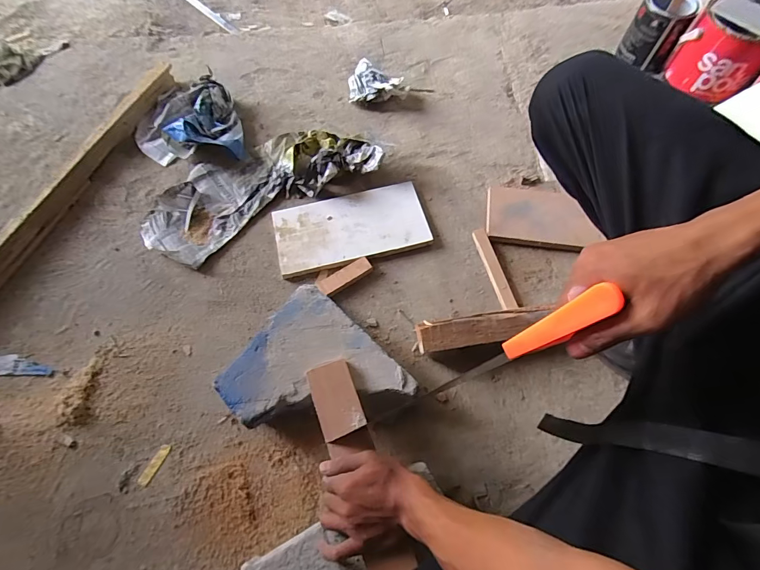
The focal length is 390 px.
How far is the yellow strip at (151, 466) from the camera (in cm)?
55.7
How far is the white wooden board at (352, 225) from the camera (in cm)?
70.6
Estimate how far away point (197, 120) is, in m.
0.763
